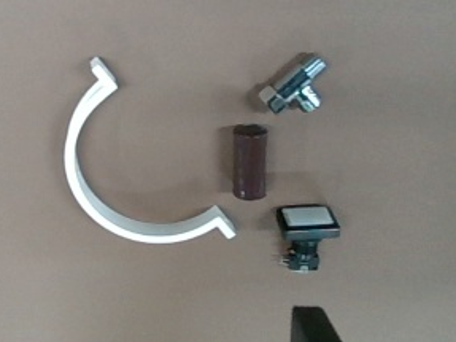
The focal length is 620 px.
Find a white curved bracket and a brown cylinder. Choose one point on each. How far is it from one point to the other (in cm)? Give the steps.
White curved bracket: at (119, 225), depth ~ 54.6 cm
Brown cylinder: at (250, 137), depth ~ 51.6 cm
Difference across the image ~ 13.6 cm
Depth difference = 54.6 - 51.6 = 3.0 cm
Straight-line distance = sqrt(difference across the image**2 + depth difference**2) = sqrt(13.6**2 + 3.0**2) = 13.9 cm
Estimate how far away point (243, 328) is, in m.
0.606
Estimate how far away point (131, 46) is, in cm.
51.5
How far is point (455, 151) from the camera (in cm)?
55.7
